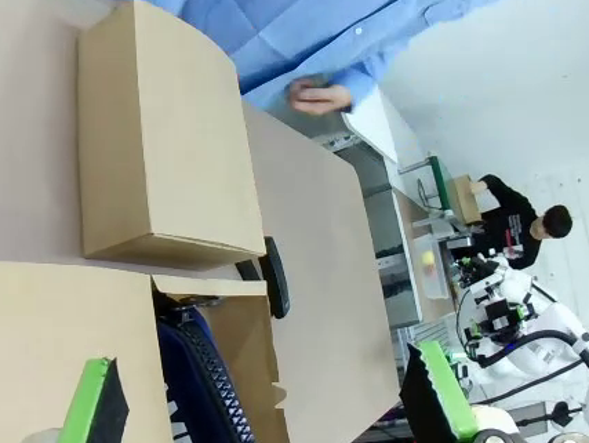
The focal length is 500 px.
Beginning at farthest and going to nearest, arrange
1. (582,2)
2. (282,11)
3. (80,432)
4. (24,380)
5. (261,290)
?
(582,2), (282,11), (261,290), (24,380), (80,432)

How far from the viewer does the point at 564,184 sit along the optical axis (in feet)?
10.017

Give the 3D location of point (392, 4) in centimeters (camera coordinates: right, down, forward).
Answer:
(15.8, -33.5, 72.1)

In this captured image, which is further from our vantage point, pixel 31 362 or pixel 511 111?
pixel 511 111

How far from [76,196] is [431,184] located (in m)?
2.271

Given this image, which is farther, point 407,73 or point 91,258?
point 407,73

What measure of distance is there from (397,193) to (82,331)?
1919mm

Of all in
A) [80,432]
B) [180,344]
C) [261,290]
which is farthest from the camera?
[261,290]

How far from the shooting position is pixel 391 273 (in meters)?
2.228

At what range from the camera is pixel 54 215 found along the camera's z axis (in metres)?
0.398

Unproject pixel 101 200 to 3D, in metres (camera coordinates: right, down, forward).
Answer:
(-0.167, -0.019, 0.411)

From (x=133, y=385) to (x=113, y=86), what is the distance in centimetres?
26.7

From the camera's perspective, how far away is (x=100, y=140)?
0.424 m

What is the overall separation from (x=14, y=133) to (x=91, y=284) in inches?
6.94

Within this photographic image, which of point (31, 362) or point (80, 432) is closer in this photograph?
point (80, 432)

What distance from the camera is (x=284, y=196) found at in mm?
839

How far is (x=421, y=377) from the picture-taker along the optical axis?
0.121 metres

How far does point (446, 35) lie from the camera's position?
2.663 m

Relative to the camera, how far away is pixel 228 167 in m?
0.504

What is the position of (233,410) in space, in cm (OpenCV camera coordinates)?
(-4.6, 15.0, 37.7)

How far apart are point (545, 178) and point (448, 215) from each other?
1431 mm

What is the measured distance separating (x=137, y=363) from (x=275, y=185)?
51.8 cm

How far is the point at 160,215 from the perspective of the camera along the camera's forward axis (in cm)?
39.4
